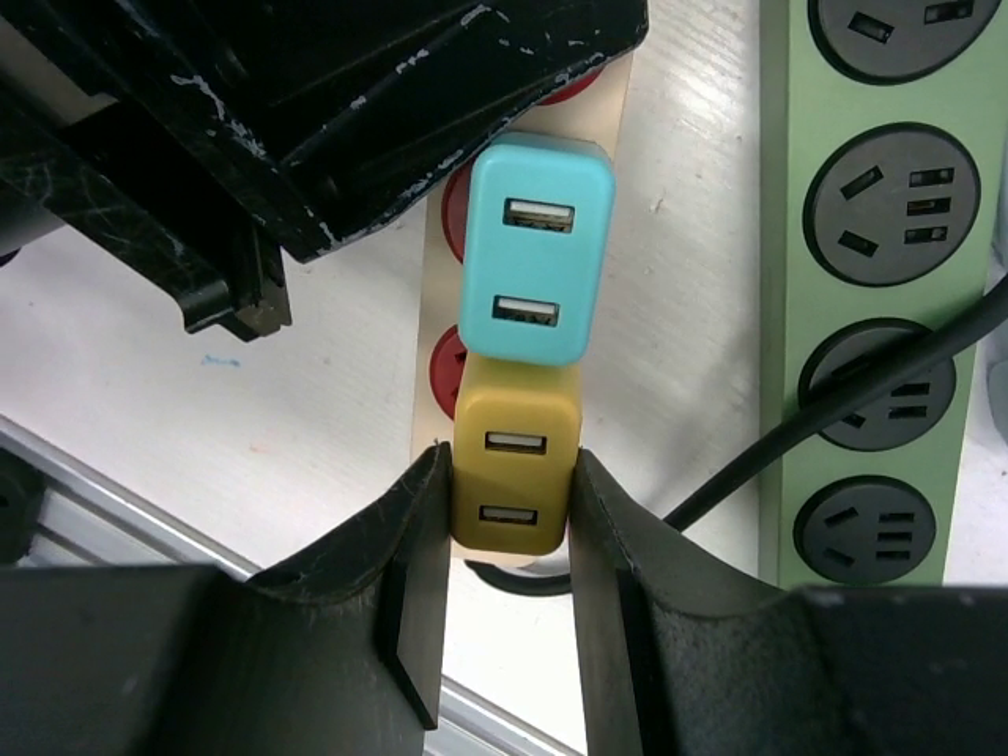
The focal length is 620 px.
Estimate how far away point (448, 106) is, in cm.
12.5
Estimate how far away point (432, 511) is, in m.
0.102
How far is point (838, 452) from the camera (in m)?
0.170
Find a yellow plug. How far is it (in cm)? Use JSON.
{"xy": [515, 410], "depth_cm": 12.6}
